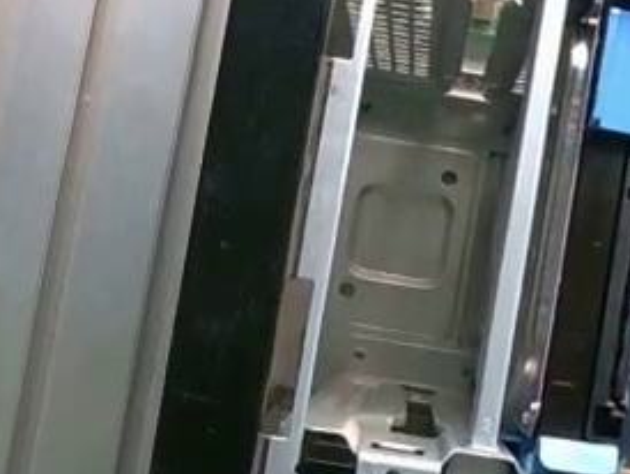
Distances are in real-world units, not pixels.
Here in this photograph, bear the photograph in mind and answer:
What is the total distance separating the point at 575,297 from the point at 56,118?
0.792ft

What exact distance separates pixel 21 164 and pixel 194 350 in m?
0.216

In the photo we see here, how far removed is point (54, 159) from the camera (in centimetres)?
36.7

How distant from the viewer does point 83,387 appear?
1.177 feet

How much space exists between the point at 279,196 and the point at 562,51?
0.076 metres

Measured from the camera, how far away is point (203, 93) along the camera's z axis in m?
0.363

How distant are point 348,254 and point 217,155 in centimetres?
17.5

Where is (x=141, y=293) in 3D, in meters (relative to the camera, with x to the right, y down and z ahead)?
(-0.065, 0.022, 0.359)

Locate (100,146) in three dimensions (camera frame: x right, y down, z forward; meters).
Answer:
(-0.080, -0.034, 0.365)

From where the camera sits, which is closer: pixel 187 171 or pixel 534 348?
pixel 534 348

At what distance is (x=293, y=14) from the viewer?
180mm

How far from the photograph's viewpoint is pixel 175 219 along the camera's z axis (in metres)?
0.360

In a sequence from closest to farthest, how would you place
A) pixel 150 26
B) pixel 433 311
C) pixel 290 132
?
1. pixel 290 132
2. pixel 433 311
3. pixel 150 26

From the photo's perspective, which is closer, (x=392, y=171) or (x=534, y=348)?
(x=534, y=348)

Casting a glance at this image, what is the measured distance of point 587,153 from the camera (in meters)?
0.193

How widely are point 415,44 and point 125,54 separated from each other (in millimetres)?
127

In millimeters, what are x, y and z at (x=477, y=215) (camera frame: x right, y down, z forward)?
(62, -8, 346)

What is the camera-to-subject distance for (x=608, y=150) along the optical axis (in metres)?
0.192

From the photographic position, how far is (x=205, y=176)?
0.179 metres

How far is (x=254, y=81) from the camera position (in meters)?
0.179

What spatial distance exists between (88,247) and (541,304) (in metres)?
0.215

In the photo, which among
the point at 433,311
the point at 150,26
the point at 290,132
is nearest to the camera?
the point at 290,132

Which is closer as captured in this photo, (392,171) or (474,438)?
(474,438)
